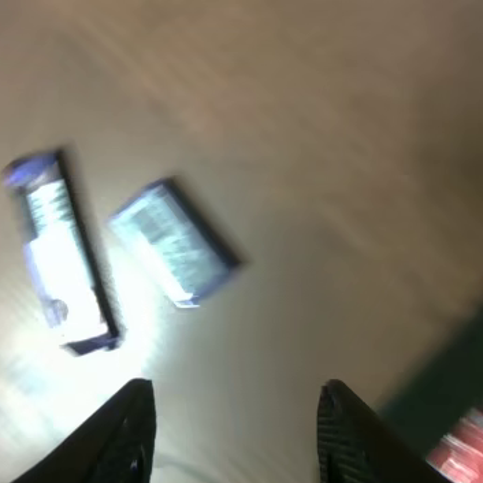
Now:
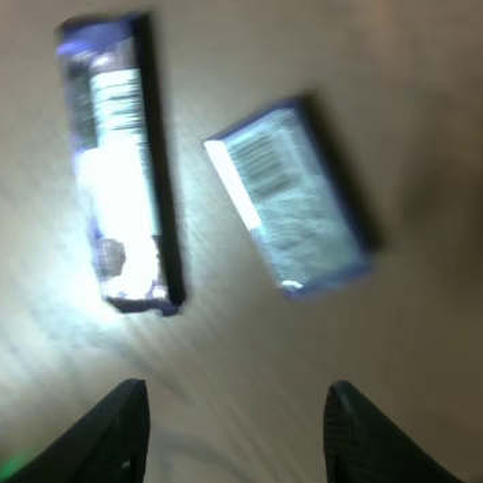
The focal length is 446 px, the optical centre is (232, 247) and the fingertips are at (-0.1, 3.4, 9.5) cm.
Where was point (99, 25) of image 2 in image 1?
[31, 159]
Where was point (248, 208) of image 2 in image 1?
[145, 254]
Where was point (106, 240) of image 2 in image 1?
[55, 301]
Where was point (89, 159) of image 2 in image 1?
[34, 246]
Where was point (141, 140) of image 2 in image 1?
[71, 224]
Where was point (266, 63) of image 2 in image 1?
[142, 162]
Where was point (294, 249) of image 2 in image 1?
[183, 273]
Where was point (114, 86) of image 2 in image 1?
[48, 194]
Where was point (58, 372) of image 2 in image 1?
[35, 424]
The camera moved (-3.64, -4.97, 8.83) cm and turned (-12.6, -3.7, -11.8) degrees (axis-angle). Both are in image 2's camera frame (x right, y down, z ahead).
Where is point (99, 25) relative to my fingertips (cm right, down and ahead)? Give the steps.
Match in image 1: (31, 159)
Lens distortion: small, but the parallax is too slight for a reliable depth
Depth ≈ 18.6 cm
Right of the camera ≈ -5.6 cm
Down from the camera ≈ -9.4 cm
From the fingertips = (right, down, depth) - fingertips = (-5.6, -9.4, 18.6) - (-0.1, 3.4, 9.5) = (-5.5, -12.8, 9.1) cm
Would the fingertips close on that exact spot? no
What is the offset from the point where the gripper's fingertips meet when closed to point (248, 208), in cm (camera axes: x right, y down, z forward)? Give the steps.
Match in image 1: (145, 254)
Lens distortion: small
With the camera's turn undone = (145, 254) rotated by (12.6, 3.7, 11.8) degrees = (183, 140)
Parallax in y = 140 - 208 = -68 px
Pixels from centre = 140 - 247 = -107 px
Depth = (focal length · move down - pixels from centre · move ahead) / parallax = (446 · (-4.97) - (-107) · 8.83) / (-68) = (-2216.62 - (-944.81)) / (-68) = -1271.81 / (-68) = 18.7 cm
Right of the camera = (x - centre x) · depth / focal length = (248 - 232) · 18.7 / 446 = 0.7 cm
Down from the camera = (y - centre y) · depth / focal length = (208 - 247) · 18.7 / 446 = -1.6 cm
From the fingertips = (right, down, depth) - fingertips = (0.7, -1.6, 18.7) - (-0.1, 3.4, 9.5) = (0.8, -5.0, 9.2) cm
Would the fingertips close on that exact spot? no
